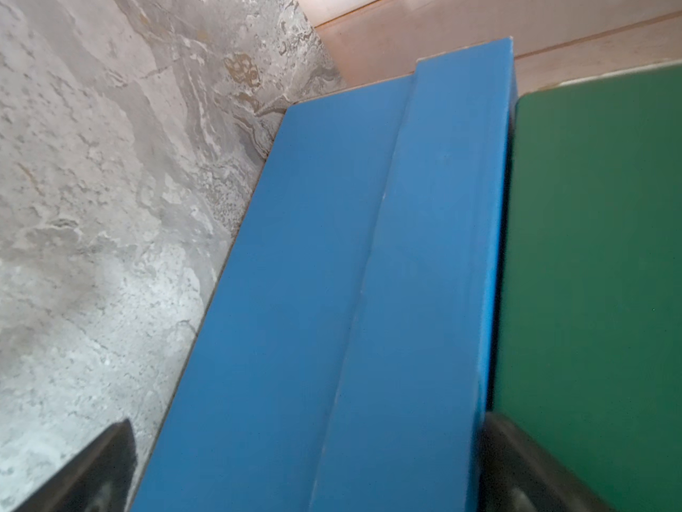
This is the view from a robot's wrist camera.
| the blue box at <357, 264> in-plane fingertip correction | Right 2cm, up 2cm. |
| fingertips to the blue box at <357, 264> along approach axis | 5cm. |
